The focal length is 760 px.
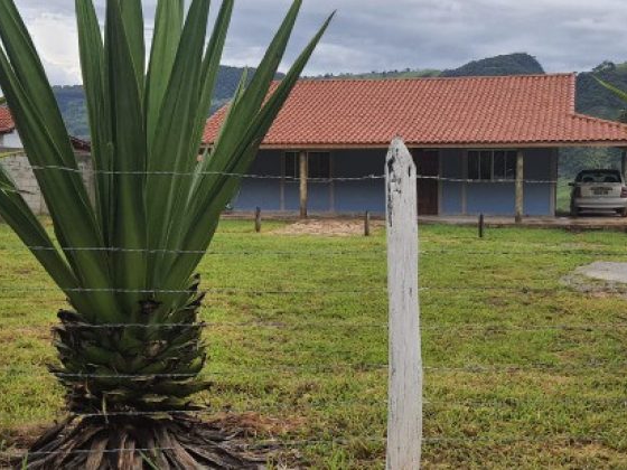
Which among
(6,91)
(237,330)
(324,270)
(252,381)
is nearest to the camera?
(6,91)

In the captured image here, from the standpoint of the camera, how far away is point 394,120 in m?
21.0

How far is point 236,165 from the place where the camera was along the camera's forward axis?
2.81m

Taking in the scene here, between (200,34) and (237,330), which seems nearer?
(200,34)

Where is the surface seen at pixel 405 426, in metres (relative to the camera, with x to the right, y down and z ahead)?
(0.34, 0.70, 2.77)

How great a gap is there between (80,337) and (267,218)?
1712 centimetres

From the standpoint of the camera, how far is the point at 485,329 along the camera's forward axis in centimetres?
685

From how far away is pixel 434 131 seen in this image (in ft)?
63.9

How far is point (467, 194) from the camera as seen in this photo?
65.7 feet

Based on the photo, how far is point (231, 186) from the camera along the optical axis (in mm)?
2839

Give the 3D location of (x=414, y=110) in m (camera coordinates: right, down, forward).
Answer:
(2.90, -3.57, 21.64)

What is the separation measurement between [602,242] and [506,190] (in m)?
5.02

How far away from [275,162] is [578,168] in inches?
1229

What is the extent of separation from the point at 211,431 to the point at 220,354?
2528mm

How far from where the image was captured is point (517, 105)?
21.0 m

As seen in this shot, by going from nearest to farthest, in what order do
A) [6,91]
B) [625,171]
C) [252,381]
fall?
1. [6,91]
2. [252,381]
3. [625,171]

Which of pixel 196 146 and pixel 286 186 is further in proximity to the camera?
pixel 286 186

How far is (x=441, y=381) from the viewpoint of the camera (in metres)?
5.18

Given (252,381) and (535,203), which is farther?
(535,203)

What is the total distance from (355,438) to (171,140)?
6.44ft

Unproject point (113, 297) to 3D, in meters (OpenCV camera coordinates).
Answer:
(-0.74, 0.23, 2.86)

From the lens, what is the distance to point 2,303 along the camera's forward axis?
8.02 metres

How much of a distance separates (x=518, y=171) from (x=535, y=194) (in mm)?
1671
